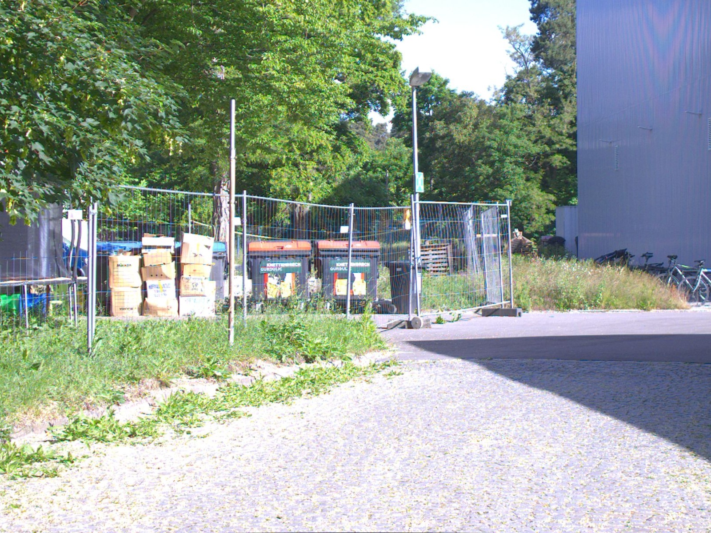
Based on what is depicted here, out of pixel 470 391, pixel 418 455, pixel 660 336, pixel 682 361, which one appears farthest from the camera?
pixel 660 336

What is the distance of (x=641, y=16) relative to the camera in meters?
68.4

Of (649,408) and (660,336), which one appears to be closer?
(649,408)

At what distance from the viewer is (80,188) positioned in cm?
1261

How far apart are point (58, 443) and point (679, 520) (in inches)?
201

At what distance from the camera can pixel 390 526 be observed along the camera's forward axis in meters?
7.82

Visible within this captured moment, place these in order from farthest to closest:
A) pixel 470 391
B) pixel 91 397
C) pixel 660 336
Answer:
pixel 660 336 → pixel 470 391 → pixel 91 397

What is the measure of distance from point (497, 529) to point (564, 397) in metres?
6.13

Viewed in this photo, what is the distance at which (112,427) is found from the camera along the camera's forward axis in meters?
11.7

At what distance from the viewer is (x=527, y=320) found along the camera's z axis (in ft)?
84.4

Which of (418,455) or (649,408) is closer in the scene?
(418,455)

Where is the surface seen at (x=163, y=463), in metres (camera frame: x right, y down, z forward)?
(-1.27, 1.30, 10.11)

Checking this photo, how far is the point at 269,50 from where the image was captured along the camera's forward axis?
1218 inches

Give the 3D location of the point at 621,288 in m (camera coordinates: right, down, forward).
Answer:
(5.38, 0.45, 30.94)

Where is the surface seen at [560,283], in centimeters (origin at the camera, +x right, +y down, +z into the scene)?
(421, 35, 3124)

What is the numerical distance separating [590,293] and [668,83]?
115ft

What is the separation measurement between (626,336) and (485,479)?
1300 centimetres

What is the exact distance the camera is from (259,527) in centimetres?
792

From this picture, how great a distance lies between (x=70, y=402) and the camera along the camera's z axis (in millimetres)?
12437

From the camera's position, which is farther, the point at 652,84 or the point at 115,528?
the point at 652,84

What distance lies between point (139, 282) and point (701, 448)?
19.4 m

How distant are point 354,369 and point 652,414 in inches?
192

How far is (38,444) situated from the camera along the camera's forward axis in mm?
11036
